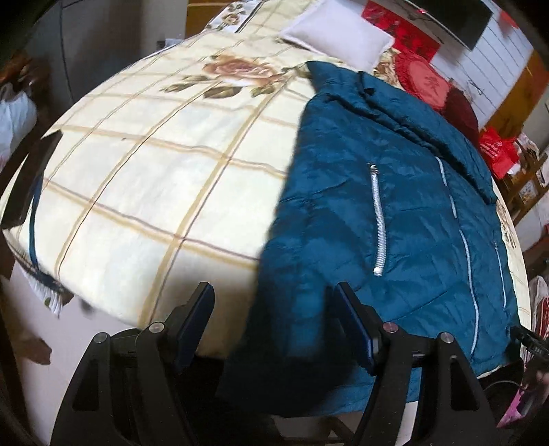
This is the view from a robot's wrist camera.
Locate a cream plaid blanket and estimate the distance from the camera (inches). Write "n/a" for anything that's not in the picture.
(144, 164), 7 in
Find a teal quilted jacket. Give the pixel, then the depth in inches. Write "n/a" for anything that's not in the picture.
(384, 213), 7 in
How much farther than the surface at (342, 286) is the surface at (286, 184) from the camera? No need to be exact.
3 in
